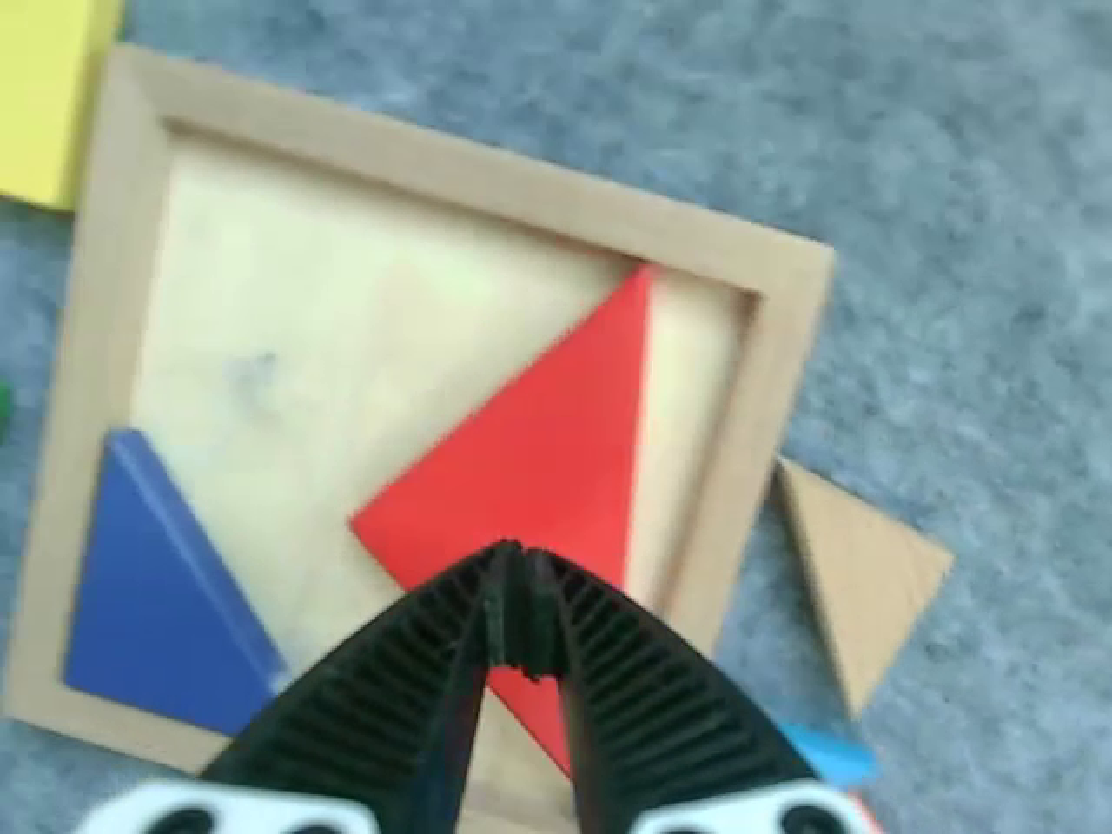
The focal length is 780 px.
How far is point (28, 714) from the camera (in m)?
0.14
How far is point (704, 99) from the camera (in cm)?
13.1
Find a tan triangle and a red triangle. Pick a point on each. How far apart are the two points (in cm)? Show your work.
Tan triangle: at (860, 572), depth ~ 13.2 cm
Red triangle: at (537, 459), depth ~ 13.1 cm
Offset in the image plane ~ 5.8 cm
Depth offset = 13.2 - 13.1 = 0.1 cm
Total distance = sqrt(offset in the image plane**2 + depth offset**2) = sqrt(5.8**2 + 0.1**2) = 5.8 cm
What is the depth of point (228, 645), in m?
0.14
